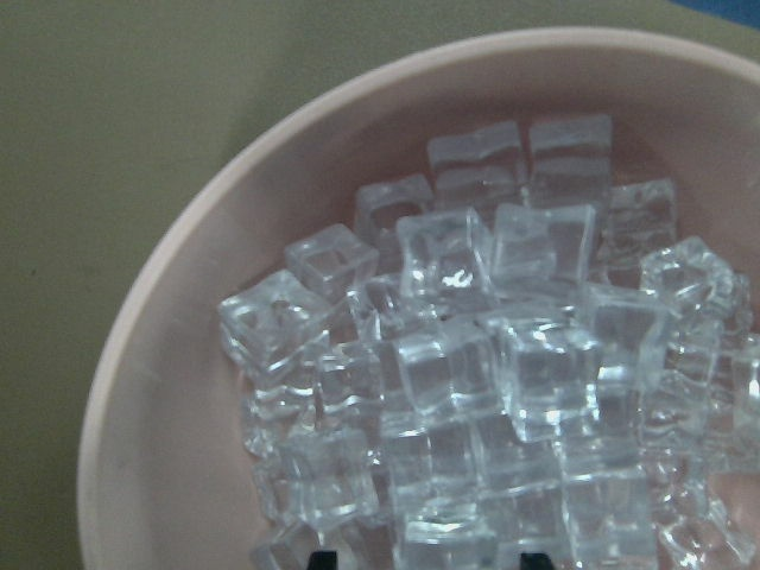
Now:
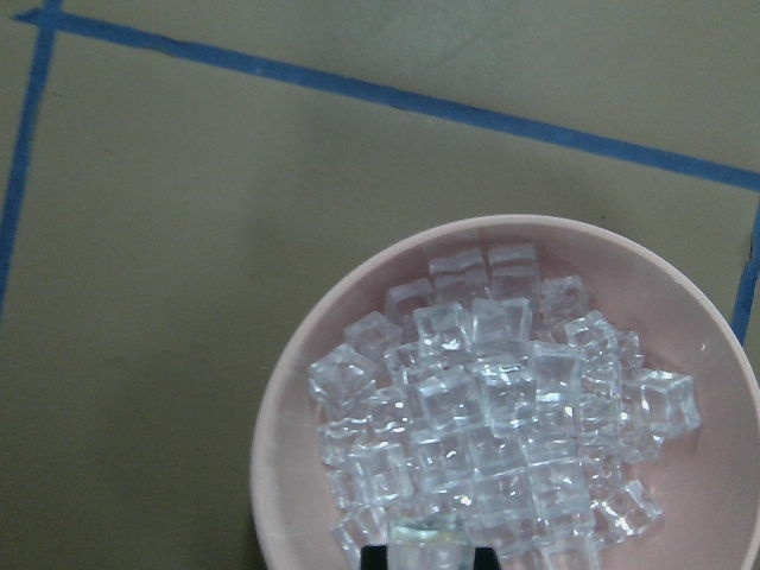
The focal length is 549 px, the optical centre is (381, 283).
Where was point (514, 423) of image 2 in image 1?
[547, 410]
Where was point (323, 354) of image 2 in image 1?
[246, 285]
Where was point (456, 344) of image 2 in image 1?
[465, 280]
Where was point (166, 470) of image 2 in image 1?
[33, 442]
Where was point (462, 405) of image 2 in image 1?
[465, 377]
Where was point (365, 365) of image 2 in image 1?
[315, 306]
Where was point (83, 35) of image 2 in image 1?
out of view
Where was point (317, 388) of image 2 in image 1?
[232, 340]
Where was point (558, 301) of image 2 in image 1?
[633, 220]
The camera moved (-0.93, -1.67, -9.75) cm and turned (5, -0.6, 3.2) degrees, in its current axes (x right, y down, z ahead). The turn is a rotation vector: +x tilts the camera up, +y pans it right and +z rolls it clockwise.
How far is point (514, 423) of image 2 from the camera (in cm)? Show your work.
In image 1: (547, 410)
Lens distortion: small
With the camera's turn undone = (547, 410) rotated by (-5, 0.6, -3.2) degrees = (566, 452)
Parallax in x = 566 - 514 = 52 px
Pixels from centre = 566 - 381 = 185 px
Depth = (focal length * move right - pixels from centre * move ahead) / parallax = (549 * (-0.93) - 185 * (-9.75)) / 52 = (-510.57 - (-1803.75)) / 52 = 1293.18 / 52 = 24.9 cm
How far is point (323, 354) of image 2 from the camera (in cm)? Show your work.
In image 1: (246, 285)
Lens distortion: small
With the camera's turn undone = (246, 285) rotated by (-5, 0.6, -3.2) degrees = (253, 340)
Parallax in x = 253 - 323 = -70 px
Pixels from centre = 253 - 381 = -128 px
Depth = (focal length * move right - pixels from centre * move ahead) / parallax = (549 * (-0.93) - (-128) * (-9.75)) / (-70) = (-510.57 - 1248) / (-70) = -1758.57 / (-70) = 25.1 cm
